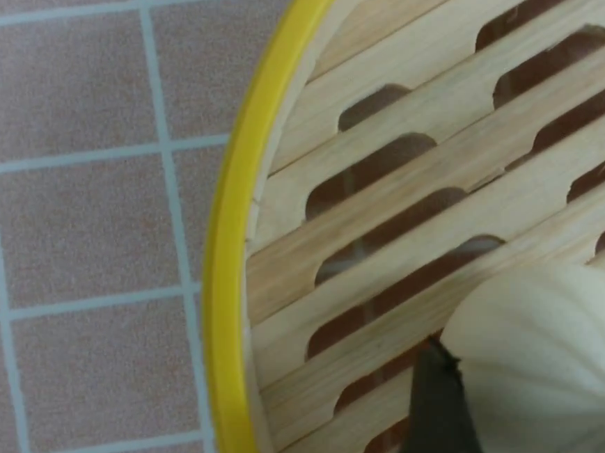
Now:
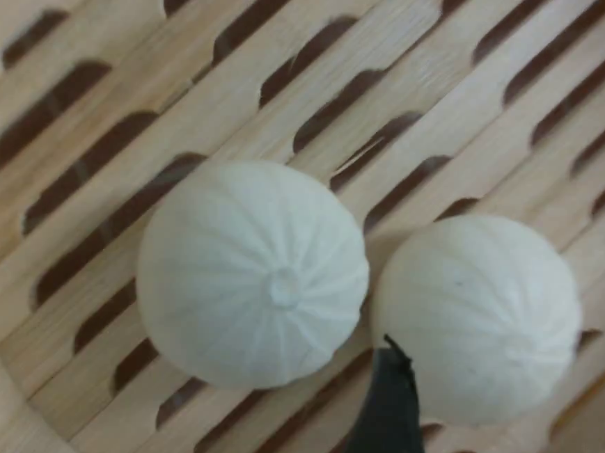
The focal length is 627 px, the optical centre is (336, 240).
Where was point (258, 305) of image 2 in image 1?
[603, 434]
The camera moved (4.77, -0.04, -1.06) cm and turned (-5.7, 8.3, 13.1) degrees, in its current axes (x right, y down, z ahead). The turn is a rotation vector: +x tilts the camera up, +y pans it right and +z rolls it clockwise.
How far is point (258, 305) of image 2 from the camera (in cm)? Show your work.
Match in image 1: (603, 434)
Lens distortion: small
Corrected for the turn = (603, 434) rotated by (5.7, -8.3, -13.1) degrees = (525, 309)
Disparity in x = 525 - 258 = 267 px
Pixels from centre = 525 - 336 = 189 px
Depth = (focal length * move right - pixels from centre * move ahead) / disparity = (627 * 4.77 - 189 * (-1.06)) / 267 = (2990.79 - (-200.34)) / 267 = 3191.13 / 267 = 12.0 cm
